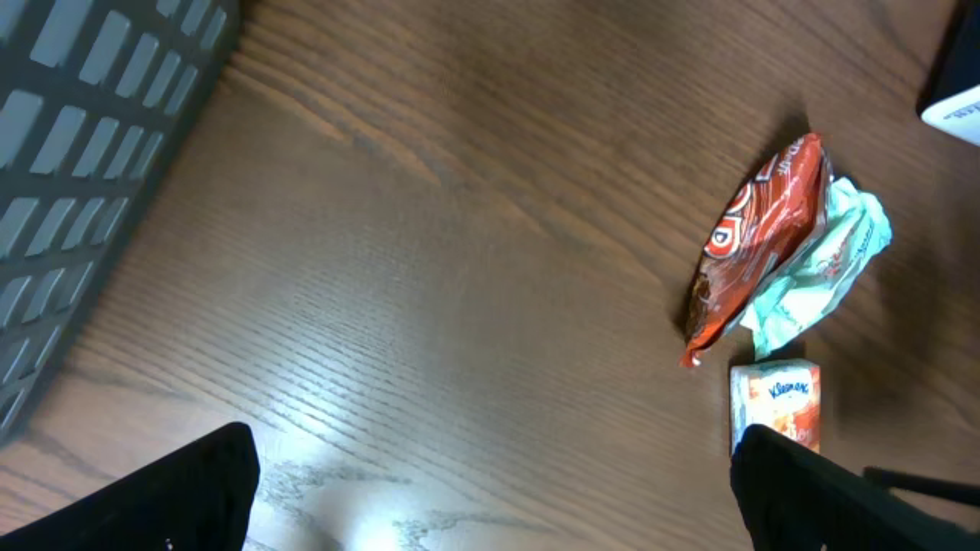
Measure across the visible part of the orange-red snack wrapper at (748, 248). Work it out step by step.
Actual size ≈ 4.6 cm
Endpoints: (719, 221), (772, 270)
Size in the image = sqrt((772 - 719)^2 + (270 - 221)^2) = 72 px
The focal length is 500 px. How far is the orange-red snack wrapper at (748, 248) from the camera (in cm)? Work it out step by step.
Distance = focal length * actual size / size in the image = 500 * 4.6 / 72 = 31.9 cm
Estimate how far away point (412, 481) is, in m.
0.33
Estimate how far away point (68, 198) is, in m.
0.22
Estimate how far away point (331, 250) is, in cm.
30.7
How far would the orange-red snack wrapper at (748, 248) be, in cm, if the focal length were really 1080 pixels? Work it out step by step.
Distance = focal length * actual size / size in the image = 1080 * 4.6 / 72 = 69.0 cm
